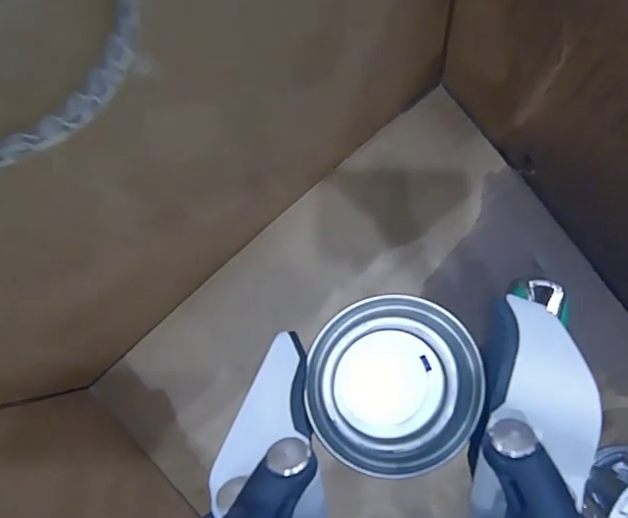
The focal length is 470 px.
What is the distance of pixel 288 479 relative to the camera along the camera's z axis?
0.083 metres

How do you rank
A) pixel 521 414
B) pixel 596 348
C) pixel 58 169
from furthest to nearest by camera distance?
pixel 596 348 > pixel 58 169 > pixel 521 414

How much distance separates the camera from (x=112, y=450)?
0.222 meters

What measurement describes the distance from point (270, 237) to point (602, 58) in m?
0.153

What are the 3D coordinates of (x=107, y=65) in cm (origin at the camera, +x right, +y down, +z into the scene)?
(-3.6, -3.3, 9.4)

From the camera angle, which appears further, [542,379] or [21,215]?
[21,215]

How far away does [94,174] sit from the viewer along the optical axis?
11.6 centimetres

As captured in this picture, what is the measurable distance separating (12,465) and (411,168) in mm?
191

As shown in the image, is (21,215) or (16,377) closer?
(21,215)

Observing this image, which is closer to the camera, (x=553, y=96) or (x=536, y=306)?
(x=536, y=306)

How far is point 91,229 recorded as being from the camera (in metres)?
0.133

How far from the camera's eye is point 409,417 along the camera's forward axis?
94 millimetres

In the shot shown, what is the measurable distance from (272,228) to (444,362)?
14.1 cm

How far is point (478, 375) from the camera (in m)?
0.095

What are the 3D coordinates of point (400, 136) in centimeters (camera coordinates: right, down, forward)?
(3.7, -5.4, 22.0)

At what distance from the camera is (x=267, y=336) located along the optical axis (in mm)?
223

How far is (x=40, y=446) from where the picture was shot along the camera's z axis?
0.197 m

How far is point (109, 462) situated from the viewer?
0.710 ft

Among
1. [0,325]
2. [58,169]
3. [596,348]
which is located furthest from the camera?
[596,348]

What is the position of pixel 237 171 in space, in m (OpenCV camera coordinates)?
(-0.024, -0.025, 0.158)

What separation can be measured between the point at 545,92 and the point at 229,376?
6.89 inches

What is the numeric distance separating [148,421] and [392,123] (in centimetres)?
17.6

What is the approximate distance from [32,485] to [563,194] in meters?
0.225
